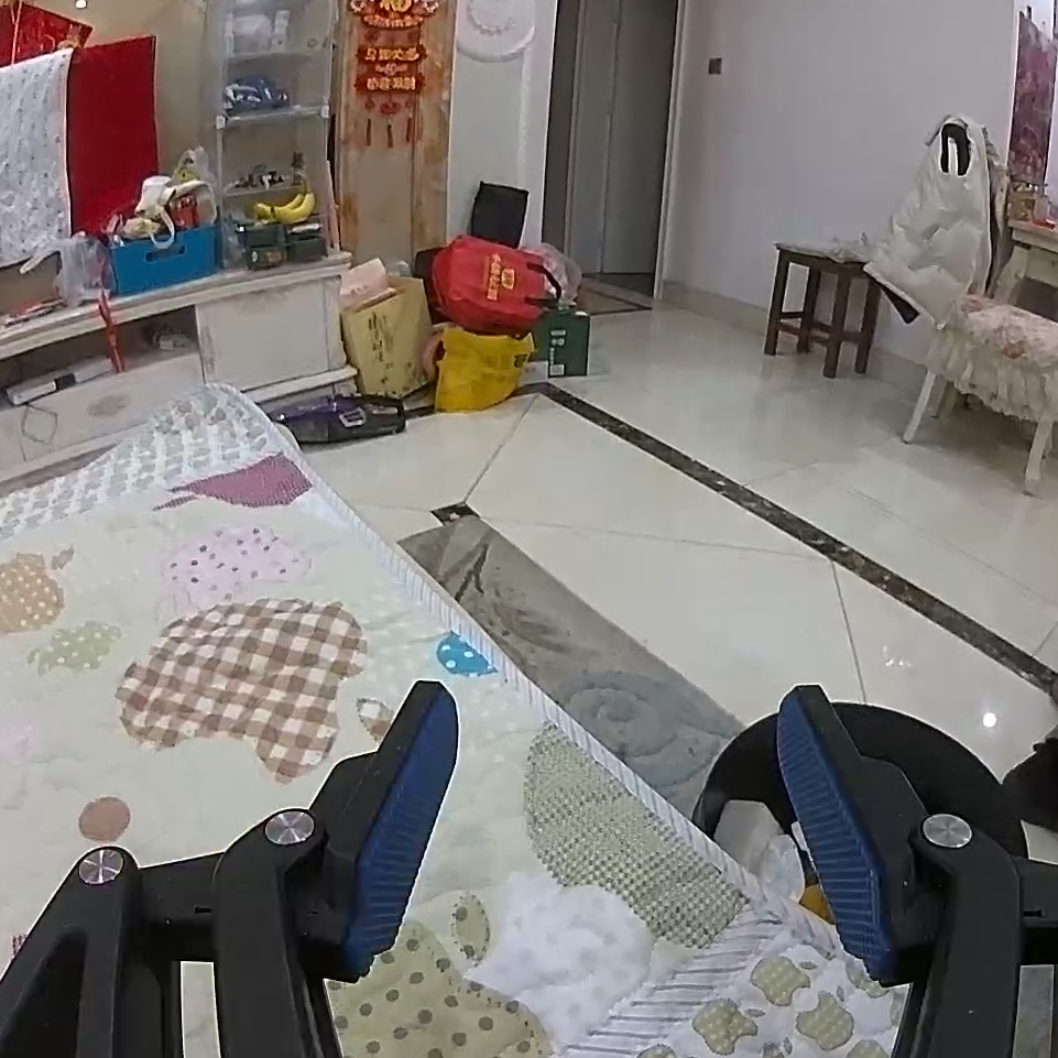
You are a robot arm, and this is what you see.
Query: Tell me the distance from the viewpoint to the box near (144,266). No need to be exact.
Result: 1.3 m
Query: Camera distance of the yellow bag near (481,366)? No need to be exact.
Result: 1.9 m
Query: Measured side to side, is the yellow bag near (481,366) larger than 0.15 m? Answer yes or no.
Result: yes
